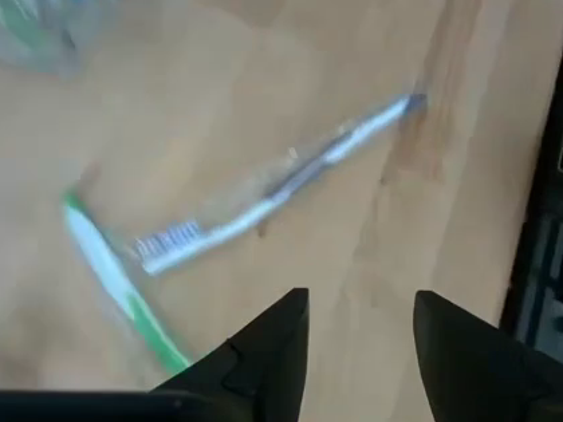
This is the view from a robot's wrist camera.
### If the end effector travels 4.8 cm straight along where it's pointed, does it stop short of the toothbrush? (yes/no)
yes

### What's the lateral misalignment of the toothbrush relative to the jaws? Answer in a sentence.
The arm's lateral step to align the jaws with the toothbrush is 8.8 cm left.

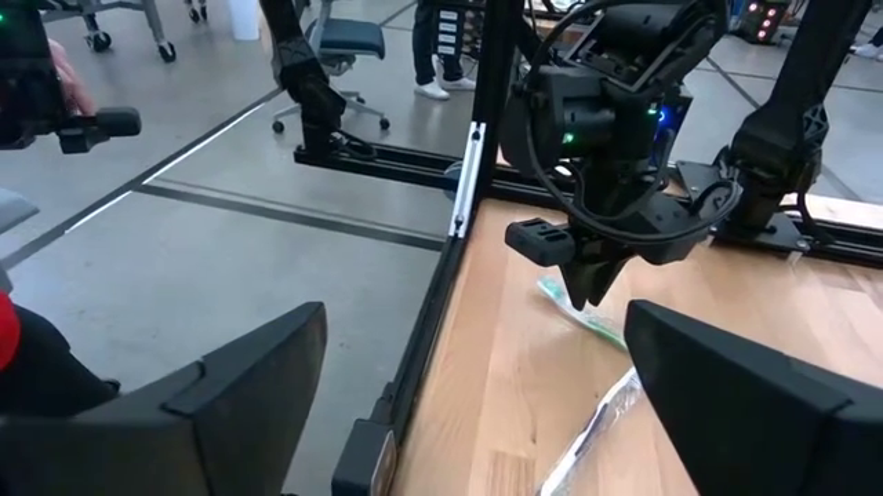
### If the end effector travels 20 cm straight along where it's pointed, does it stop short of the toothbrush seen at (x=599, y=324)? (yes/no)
yes

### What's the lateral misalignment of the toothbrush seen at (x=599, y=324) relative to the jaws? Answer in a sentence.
The arm's lateral step to align the jaws with the toothbrush seen at (x=599, y=324) is 15.0 cm right.

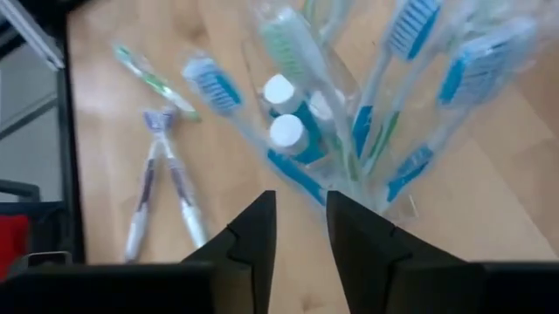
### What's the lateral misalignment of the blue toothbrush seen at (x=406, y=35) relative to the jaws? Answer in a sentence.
The arm's lateral step to align the jaws with the blue toothbrush seen at (x=406, y=35) is 3.6 cm right.

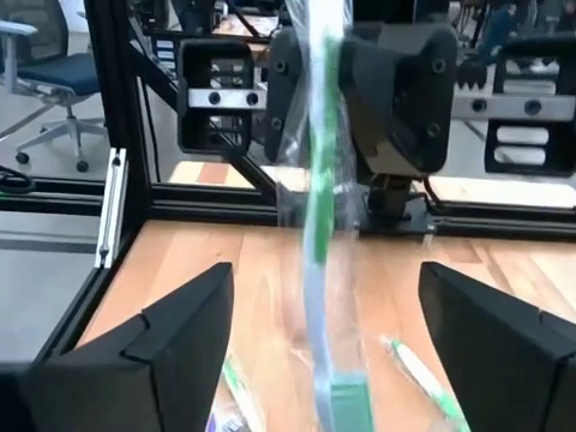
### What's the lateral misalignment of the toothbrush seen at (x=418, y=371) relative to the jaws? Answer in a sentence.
The arm's lateral step to align the jaws with the toothbrush seen at (x=418, y=371) is 10.7 cm right.

